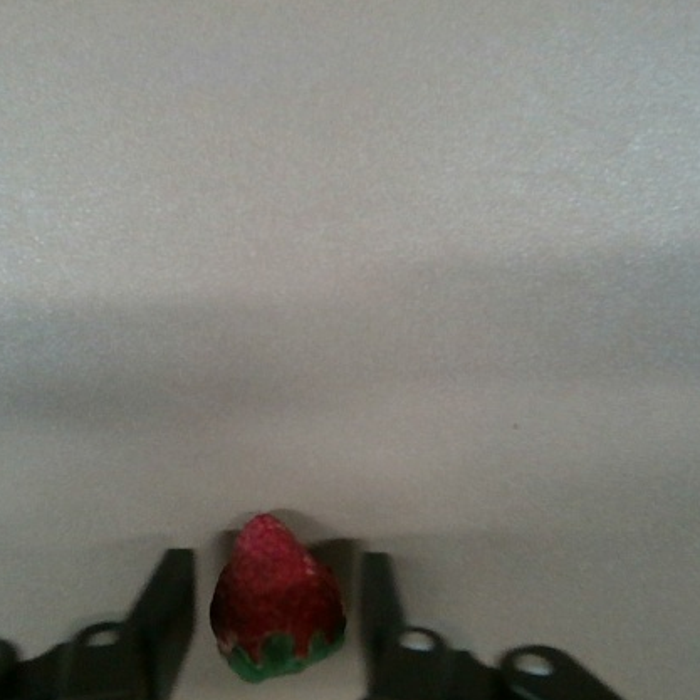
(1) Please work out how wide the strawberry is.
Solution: Approx. 3.0 centimetres.
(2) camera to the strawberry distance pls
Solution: Approx. 14.2 centimetres.
